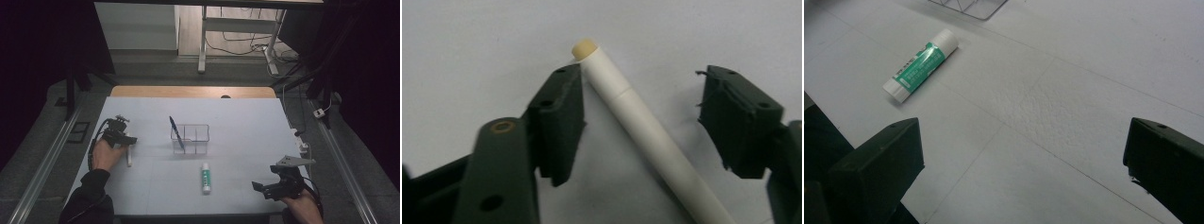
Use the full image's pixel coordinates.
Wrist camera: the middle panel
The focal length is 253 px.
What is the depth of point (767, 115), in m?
0.073
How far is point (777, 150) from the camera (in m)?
0.075
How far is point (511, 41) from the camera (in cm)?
11.5
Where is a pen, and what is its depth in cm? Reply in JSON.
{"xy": [653, 137], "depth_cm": 10.3}
